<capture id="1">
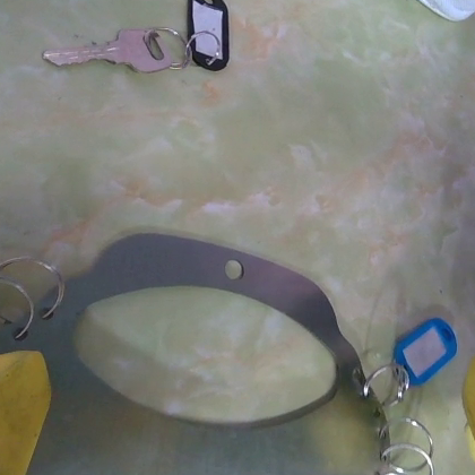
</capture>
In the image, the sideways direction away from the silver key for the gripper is right.
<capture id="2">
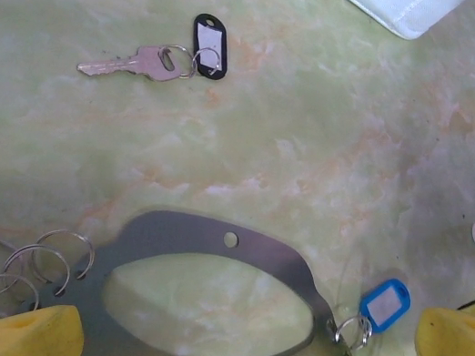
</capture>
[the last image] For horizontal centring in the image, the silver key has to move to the right.
